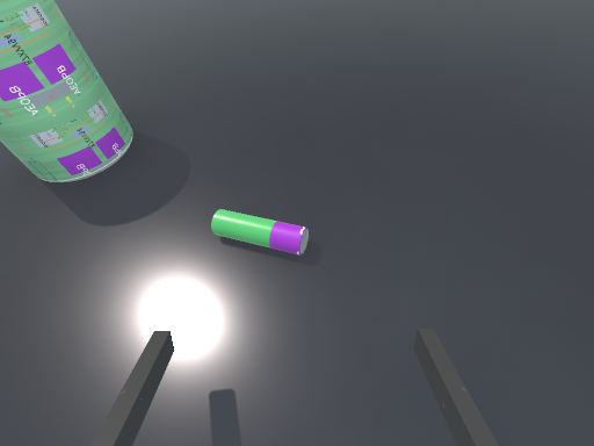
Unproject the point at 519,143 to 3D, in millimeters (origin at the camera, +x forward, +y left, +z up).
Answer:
(192, -138, 49)

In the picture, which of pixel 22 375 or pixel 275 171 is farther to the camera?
pixel 275 171

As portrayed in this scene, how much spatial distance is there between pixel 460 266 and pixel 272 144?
0.14 metres

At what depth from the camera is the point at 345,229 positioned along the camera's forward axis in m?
0.17

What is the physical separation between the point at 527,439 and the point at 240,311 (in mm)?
114

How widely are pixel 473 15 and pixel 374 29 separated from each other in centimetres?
10.2

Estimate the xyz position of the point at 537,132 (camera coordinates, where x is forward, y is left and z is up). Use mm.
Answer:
(196, -153, 57)

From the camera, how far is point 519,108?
21.3cm

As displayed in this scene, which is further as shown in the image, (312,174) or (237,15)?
(237,15)

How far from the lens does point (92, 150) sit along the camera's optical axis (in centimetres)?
20.6

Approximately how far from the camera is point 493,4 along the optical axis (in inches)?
12.97

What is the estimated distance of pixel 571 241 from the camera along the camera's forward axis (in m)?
0.15

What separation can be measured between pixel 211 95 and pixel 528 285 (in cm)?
26.4

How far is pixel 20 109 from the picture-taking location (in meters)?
0.17

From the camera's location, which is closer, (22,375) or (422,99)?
(22,375)

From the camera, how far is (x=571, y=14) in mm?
294

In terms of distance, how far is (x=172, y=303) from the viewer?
149 millimetres
